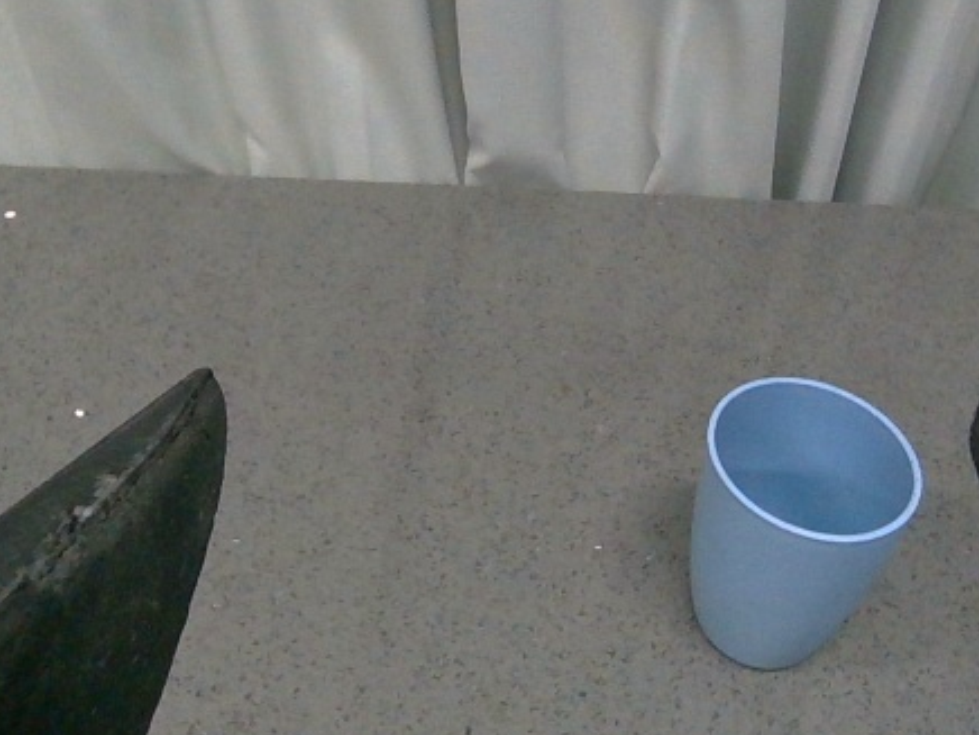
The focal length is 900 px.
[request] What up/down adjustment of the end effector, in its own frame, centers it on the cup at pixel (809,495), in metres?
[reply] Down: 0.214 metres
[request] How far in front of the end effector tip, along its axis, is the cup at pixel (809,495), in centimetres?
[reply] 19.3 centimetres
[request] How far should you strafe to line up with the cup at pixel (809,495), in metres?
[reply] Right: 0.115 metres
